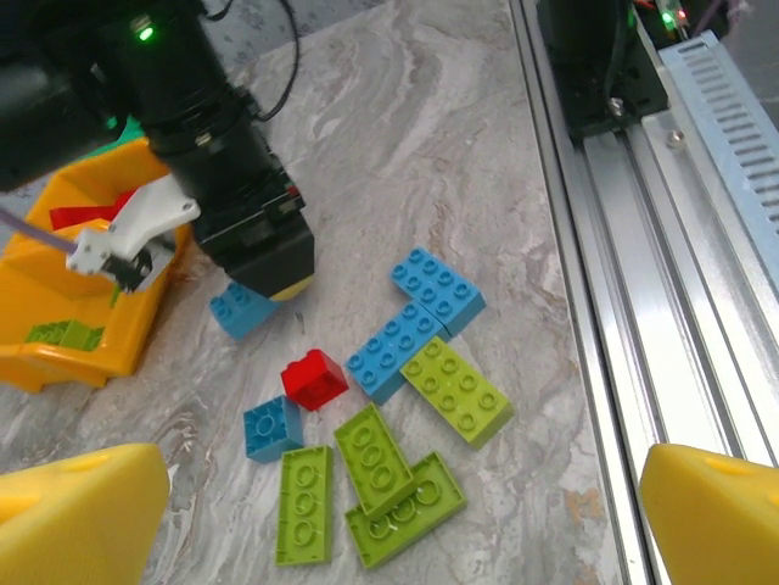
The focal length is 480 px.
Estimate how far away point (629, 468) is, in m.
0.238
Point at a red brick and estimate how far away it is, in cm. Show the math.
Position in the image: (314, 378)
Opposite edges: (299, 359), (326, 401)
Apparent size = √((326 - 299)² + (401 - 359)²) = 50 px
Physical size ≈ 3.4 cm
Depth = focal length × physical size / apparent size = 480 × 3.4 / 50 = 32.6 cm
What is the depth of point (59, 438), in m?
0.412
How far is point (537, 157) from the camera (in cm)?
37.0
